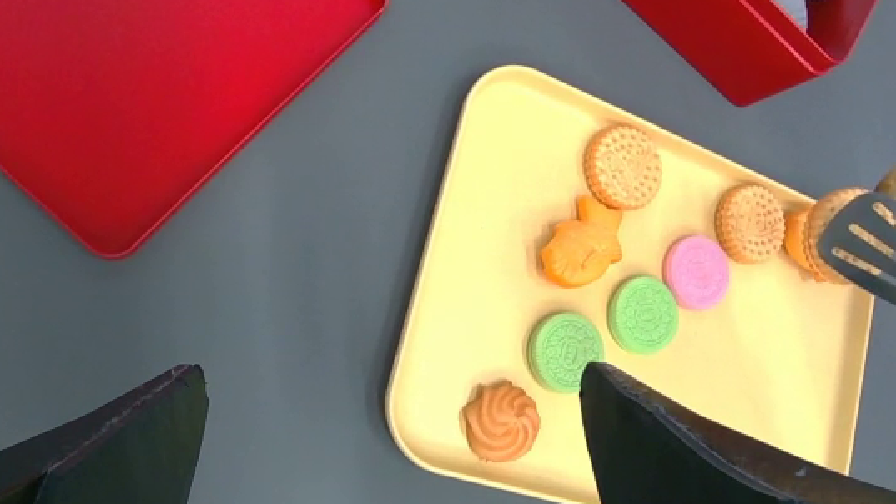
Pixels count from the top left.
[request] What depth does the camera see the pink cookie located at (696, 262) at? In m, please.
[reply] 0.384 m
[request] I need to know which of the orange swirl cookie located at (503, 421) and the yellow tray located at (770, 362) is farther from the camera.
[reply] The yellow tray
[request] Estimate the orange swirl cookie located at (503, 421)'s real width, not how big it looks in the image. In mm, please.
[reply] 39 mm
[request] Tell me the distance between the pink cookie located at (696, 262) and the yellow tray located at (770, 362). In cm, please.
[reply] 8.6 cm
